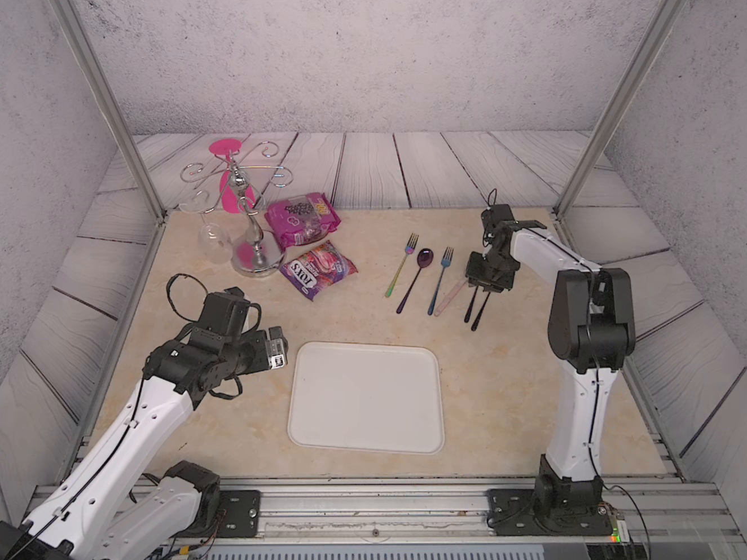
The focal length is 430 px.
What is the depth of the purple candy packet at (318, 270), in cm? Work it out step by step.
Endpoints: (293, 285), (342, 255)
Real size ≈ 14.3 cm
Size in pixels = sqrt((342 - 293)^2 + (285 - 255)^2) = 57 px
Distance from the camera = focal length * real size / size in pixels = 430 * 14.3 / 57 = 107.9 cm
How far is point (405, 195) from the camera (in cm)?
123.9
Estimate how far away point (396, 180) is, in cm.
119.6
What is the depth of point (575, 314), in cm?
58.0
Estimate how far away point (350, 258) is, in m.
1.125
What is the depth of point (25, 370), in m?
0.742
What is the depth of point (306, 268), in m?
1.076
